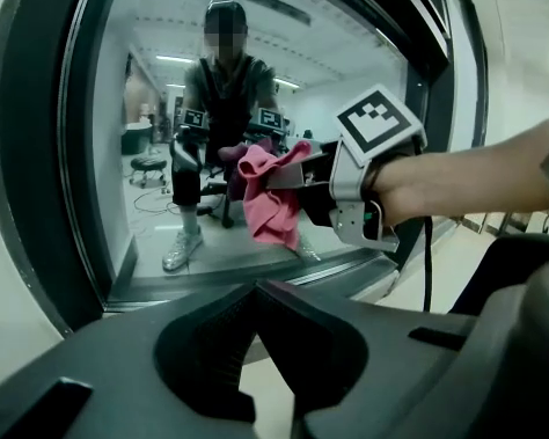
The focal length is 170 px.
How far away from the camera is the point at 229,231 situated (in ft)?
3.080

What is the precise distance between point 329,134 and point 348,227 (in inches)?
189.74

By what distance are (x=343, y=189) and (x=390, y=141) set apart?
2.37 inches

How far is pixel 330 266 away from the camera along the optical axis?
0.558 m

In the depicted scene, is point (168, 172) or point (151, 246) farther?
point (168, 172)

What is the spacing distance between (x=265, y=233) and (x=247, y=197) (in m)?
0.054

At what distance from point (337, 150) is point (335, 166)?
1.6 centimetres

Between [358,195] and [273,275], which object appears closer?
[358,195]

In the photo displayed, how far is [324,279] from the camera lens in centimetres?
50.3

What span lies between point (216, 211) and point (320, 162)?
97.8 centimetres

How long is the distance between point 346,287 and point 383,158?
44.0 cm

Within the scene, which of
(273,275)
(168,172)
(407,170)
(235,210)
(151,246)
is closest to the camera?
(407,170)

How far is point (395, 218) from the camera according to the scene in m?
0.162

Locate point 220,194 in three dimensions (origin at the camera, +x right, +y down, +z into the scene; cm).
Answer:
(-40.1, -18.7, 124.8)

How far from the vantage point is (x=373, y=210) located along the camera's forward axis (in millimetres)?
166

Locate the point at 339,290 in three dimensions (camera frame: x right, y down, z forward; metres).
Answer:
(0.186, 0.201, 0.479)

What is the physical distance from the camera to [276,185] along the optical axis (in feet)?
0.731

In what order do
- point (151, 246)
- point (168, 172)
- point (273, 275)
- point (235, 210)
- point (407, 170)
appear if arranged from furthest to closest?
point (168, 172) > point (235, 210) > point (151, 246) > point (273, 275) > point (407, 170)

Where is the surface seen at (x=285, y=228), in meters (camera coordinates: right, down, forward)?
(0.014, 0.012, 0.226)

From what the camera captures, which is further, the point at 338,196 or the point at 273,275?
the point at 273,275

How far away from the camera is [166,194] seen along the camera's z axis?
3.728 ft

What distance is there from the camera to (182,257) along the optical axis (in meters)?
0.627

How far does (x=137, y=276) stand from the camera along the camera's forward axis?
0.505 metres
